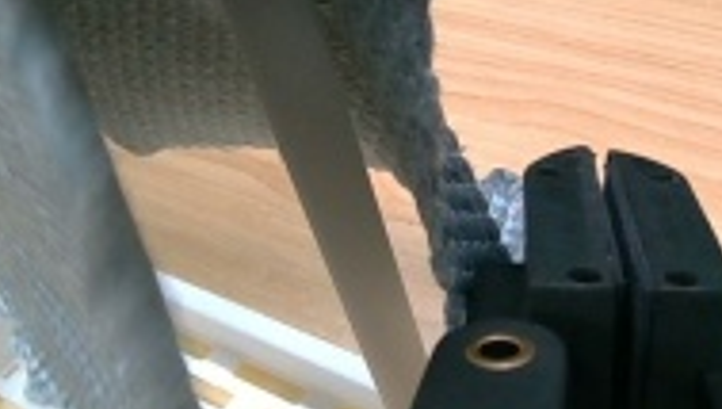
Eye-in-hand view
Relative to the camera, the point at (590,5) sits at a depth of 32.5 cm.
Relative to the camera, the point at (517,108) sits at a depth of 29.0 cm.
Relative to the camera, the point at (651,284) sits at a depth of 7.4 cm.
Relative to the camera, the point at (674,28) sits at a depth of 30.1 cm.
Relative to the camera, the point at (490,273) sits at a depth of 9.2 cm.
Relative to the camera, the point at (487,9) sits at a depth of 34.1 cm.
